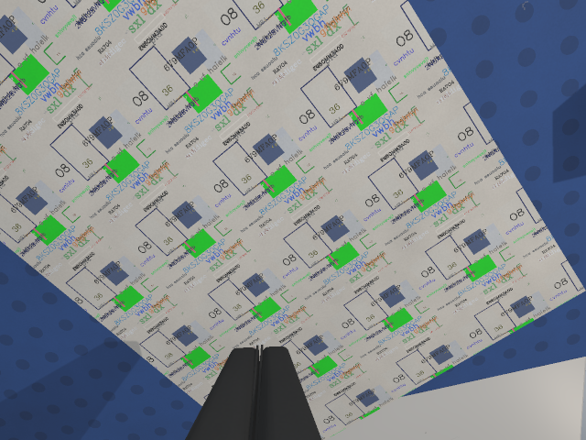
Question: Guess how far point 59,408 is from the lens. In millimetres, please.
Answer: 254 mm.

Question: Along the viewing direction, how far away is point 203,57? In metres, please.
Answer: 0.178 m.

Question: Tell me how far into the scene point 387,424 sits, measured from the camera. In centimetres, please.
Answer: 26.8 cm.

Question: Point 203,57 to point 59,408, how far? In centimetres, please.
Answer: 21.7 cm.

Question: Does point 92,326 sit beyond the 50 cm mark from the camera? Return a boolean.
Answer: False

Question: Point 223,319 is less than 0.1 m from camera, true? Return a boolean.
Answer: False

